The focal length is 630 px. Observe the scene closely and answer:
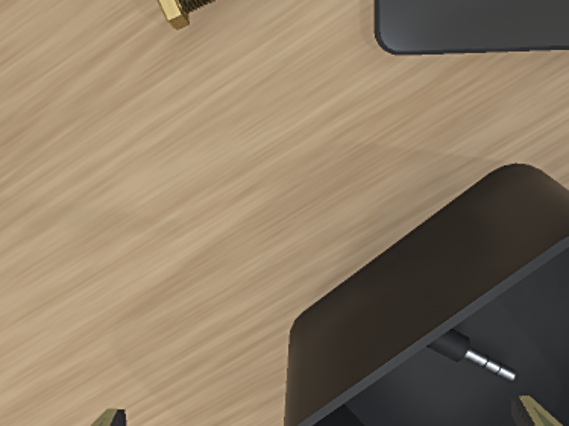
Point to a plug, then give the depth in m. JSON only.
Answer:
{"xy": [462, 347], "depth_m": 0.294}

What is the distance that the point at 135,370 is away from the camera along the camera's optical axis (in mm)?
323

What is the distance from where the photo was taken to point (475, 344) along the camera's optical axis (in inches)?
12.11

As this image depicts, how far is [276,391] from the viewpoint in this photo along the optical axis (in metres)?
0.324

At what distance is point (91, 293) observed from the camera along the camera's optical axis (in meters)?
0.310

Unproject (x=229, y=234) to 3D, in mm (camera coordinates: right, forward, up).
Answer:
(-25, 297, -10)

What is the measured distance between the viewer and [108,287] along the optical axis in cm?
30.9

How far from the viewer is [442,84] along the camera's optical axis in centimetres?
27.1

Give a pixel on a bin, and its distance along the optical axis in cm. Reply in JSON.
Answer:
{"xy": [527, 329], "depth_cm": 30.4}

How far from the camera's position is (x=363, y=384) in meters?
0.222

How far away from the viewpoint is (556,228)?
0.210 meters

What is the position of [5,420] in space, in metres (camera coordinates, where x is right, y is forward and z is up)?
(-0.144, 0.335, -0.107)
